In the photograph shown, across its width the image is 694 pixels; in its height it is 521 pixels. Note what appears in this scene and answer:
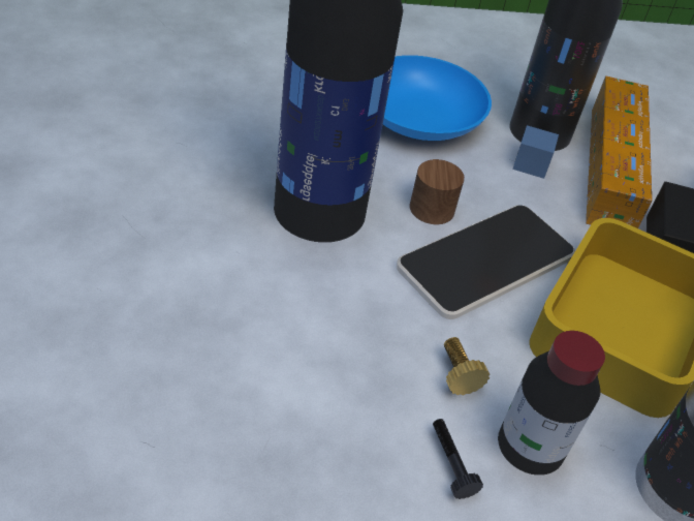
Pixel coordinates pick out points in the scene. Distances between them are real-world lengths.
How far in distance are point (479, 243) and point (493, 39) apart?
33.7 centimetres

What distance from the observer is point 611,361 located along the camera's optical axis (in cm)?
56.9

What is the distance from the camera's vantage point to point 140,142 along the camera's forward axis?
723 millimetres

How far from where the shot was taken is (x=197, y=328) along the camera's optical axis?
1.930 feet

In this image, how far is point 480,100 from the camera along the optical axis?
0.79 metres

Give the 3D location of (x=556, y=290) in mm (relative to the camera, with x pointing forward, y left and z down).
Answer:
(601, -150, 22)

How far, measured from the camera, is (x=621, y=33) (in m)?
0.96

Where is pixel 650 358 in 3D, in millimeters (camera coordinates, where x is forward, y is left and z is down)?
(615, -222, 71)

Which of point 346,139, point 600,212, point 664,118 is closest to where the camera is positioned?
point 346,139

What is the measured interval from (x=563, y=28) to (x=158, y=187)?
36.1 centimetres

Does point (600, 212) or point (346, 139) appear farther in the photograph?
point (600, 212)

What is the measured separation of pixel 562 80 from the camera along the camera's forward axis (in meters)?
0.73

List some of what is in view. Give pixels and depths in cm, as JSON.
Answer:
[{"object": "bottle", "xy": [553, 404], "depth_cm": 48.9}, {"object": "box", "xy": [620, 153], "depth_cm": 72.4}, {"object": "bolt", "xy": [464, 370], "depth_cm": 55.6}, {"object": "cylinder", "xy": [436, 191], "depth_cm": 66.9}]

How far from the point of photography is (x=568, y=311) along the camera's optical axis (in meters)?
0.64

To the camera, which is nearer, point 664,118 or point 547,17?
point 547,17

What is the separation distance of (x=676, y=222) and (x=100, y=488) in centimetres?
47.2

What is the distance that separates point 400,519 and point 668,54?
66.7 cm

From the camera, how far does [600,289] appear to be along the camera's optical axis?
0.66m
